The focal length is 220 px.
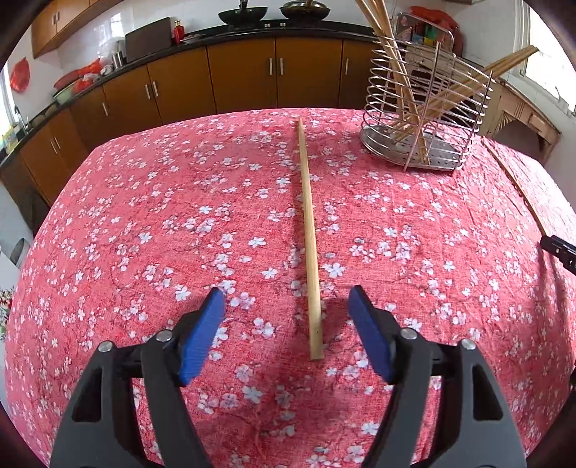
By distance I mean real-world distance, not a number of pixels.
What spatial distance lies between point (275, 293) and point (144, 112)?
148.9 centimetres

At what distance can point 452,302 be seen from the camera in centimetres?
11.2

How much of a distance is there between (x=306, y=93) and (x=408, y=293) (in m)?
1.308

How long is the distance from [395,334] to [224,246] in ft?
0.371

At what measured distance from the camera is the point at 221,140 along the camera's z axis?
23.0 cm

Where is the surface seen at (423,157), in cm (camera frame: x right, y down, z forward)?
(14.2, -8.0, 19.1)

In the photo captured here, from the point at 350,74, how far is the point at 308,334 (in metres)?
1.374

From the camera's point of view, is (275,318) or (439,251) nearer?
(275,318)

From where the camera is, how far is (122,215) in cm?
16.3

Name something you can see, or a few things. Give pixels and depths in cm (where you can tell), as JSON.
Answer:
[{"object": "red cloth", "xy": [144, 223], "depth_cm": 15.6}, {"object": "chopstick", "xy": [308, 238], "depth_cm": 14.2}, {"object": "wire holder", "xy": [425, 119]}]

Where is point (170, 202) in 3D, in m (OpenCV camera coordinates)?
(-0.099, -0.026, 0.170)

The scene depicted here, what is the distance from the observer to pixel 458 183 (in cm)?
19.2

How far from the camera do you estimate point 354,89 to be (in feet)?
3.573

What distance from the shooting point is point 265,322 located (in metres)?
0.112

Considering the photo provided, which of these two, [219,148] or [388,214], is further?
[219,148]

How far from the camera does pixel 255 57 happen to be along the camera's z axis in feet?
2.959

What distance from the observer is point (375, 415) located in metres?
0.077
